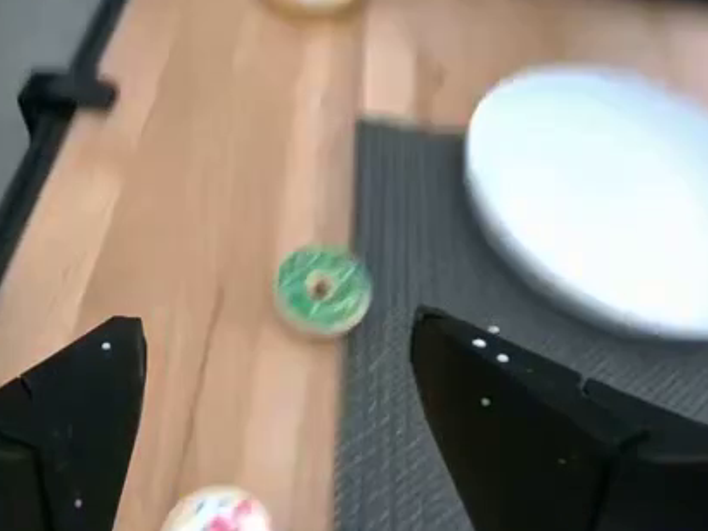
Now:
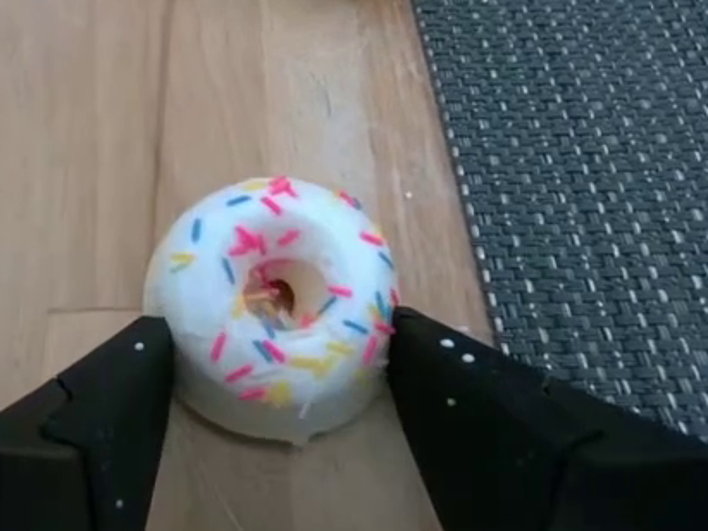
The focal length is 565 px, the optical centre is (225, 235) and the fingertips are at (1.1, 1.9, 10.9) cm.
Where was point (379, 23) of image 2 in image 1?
[320, 363]
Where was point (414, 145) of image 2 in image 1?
[320, 440]
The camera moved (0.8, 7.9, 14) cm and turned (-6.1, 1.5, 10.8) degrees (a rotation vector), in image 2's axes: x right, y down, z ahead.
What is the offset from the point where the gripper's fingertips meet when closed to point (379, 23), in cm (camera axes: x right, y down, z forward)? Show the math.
Same point in image 1: (320, 363)
Lens distortion: small
Corrected for the turn = (320, 363) rotated by (6.1, -1.5, -10.8) degrees = (320, 283)
Shift in y = 283 − 23 = 260 px
Pixels from centre = 283 − 235 = 48 px
Depth = (focal length × move down − pixels from centre × move ahead) ÷ shift = (565 × 7.9 − 48 × 14) ÷ 260 = (4463.5 − 672) ÷ 260 = 3791.5 ÷ 260 = 14.6 cm
Right of the camera = (x − centre x) × depth ÷ focal length = (379 − 225) × 14.6 ÷ 565 = 4.0 cm
Down from the camera = (y − centre y) × depth ÷ focal length = (23 − 235) × 14.6 ÷ 565 = -5.5 cm
Offset = (right, down, depth) − fingertips = (4.0, -5.5, 14.6) − (1.1, 1.9, 10.9) = (2.9, -7.4, 3.7) cm
Between the fingers? no
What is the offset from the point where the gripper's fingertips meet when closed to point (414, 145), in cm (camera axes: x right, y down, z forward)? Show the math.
Same point in image 1: (320, 440)
Lens distortion: small
Corrected for the turn = (320, 440) rotated by (6.1, -1.5, -10.8) degrees = (332, 355)
Shift in y = 355 − 145 = 210 px
Pixels from centre = 355 − 235 = 120 px
Depth = (focal length × move down − pixels from centre × move ahead) ÷ shift = (565 × 7.9 − 120 × 14) ÷ 210 = (4463.5 − 1680) ÷ 210 = 2783.5 ÷ 210 = 13.3 cm
Right of the camera = (x − centre x) × depth ÷ focal length = (414 − 225) × 13.3 ÷ 565 = 4.4 cm
Down from the camera = (y − centre y) × depth ÷ focal length = (145 − 235) × 13.3 ÷ 565 = -2.1 cm
Offset = (right, down, depth) − fingertips = (4.4, -2.1, 13.3) − (1.1, 1.9, 10.9) = (3.3, -4.0, 2.4) cm
Between the fingers? no
